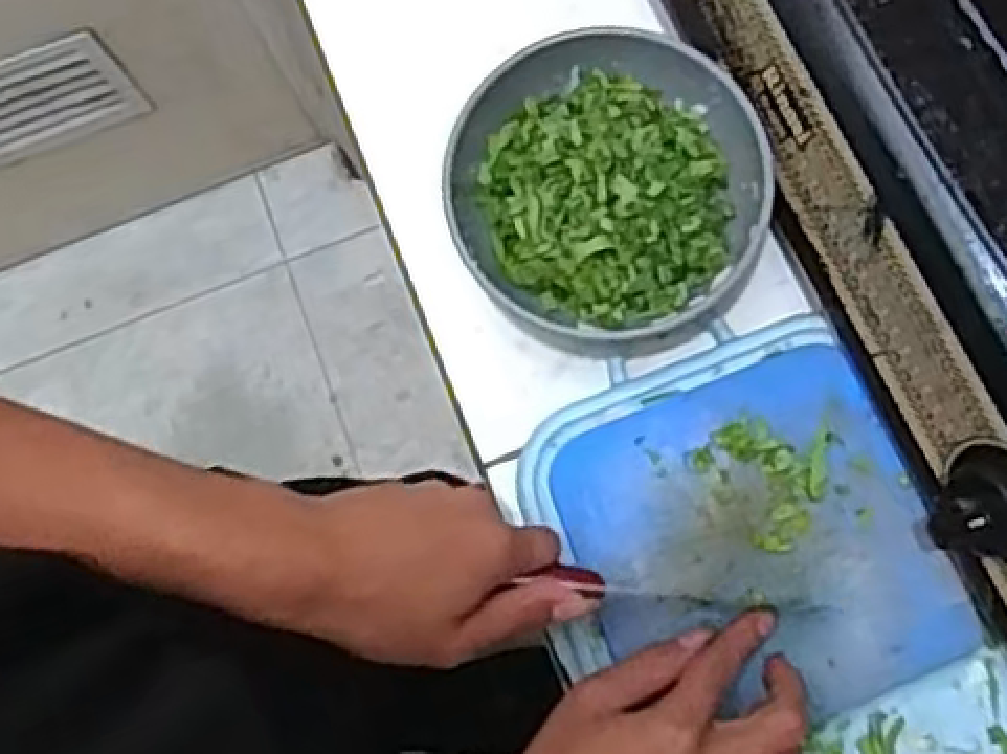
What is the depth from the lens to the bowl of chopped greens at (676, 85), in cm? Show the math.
Edges: (440, 190), (774, 190)
True size across the line of sight ≈ 17.3 cm
Size in pixels = 774 - 440 = 334 px
Focal length ≈ 1190 px
Distance from the camera = focal length * true size / size in pixels = 1190 * 17.3 / 334 = 61.6 cm
